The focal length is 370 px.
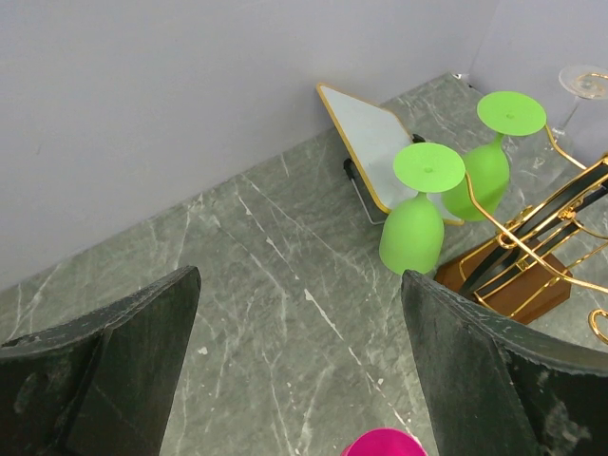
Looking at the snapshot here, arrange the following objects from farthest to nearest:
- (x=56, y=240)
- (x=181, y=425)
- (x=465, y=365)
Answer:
(x=56, y=240), (x=181, y=425), (x=465, y=365)

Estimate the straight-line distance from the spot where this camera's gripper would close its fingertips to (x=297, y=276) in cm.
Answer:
46.2

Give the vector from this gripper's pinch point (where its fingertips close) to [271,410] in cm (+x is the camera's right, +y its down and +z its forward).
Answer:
(-4.5, 22.6, 35.4)

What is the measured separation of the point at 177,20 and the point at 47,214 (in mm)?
341

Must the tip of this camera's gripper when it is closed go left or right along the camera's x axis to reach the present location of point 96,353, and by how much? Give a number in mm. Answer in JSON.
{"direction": "left", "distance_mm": 45}

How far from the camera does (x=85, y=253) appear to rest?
2.083 feet

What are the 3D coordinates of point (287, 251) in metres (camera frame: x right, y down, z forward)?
(-0.027, 0.035, 0.634)

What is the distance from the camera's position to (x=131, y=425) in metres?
0.093

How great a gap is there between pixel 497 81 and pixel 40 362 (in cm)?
99.1

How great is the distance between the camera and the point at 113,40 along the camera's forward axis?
0.434 m

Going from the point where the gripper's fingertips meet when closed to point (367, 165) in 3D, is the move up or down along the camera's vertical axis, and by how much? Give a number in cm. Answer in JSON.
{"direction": "up", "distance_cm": 11.6}

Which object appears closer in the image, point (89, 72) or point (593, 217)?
point (89, 72)

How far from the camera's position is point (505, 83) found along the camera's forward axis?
2.713 ft

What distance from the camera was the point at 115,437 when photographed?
0.086 meters

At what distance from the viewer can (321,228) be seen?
656 millimetres

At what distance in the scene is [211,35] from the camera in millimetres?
496

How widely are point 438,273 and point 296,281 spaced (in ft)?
0.756

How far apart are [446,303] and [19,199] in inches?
23.52

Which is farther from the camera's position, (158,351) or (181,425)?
(181,425)

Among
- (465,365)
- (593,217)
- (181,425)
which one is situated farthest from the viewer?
(593,217)

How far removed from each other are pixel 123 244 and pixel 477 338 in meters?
0.660

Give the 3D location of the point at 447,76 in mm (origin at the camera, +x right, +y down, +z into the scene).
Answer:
(344, -366, 878)

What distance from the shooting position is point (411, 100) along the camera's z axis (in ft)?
2.736

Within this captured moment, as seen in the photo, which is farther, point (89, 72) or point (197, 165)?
point (197, 165)

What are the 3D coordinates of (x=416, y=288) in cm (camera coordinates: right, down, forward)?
(4.0, 2.0, 13.1)

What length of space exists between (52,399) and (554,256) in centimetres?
71.3

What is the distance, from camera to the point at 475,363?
86mm
